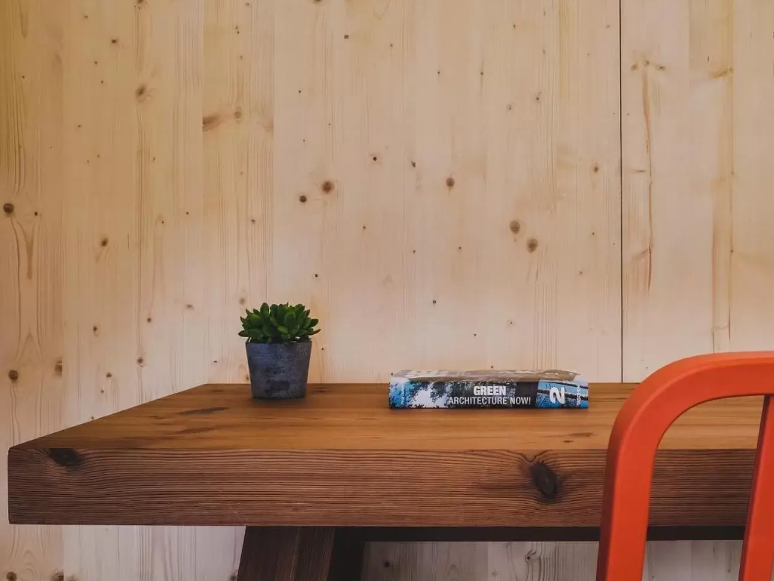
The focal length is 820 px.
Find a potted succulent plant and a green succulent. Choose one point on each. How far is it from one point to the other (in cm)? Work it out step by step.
Potted succulent plant: pixel (279, 350), depth ≈ 106.6 cm
Green succulent: pixel (278, 324), depth ≈ 106.6 cm
Difference across the image ≈ 3.3 cm
Depth difference = 106.6 - 106.6 = 0.0 cm
Total distance = √(difference across the image² + depth difference²) = √(3.3² + 0.0²) = 3.3 cm
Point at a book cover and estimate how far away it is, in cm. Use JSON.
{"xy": [488, 390], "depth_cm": 99.0}
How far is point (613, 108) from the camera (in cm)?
126.3
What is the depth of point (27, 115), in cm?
126.5
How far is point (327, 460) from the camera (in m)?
0.73
